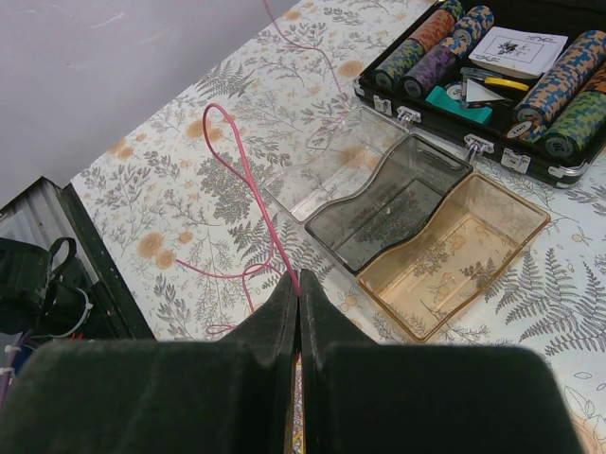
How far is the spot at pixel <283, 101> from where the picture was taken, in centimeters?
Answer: 59.1 centimeters
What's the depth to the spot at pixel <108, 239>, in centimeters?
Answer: 54.9 centimeters
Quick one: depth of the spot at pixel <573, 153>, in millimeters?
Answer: 376 millimeters
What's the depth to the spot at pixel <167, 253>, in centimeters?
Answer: 50.2 centimeters
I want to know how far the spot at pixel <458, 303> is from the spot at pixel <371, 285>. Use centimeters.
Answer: 8.8 centimeters
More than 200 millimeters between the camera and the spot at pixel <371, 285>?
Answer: yes
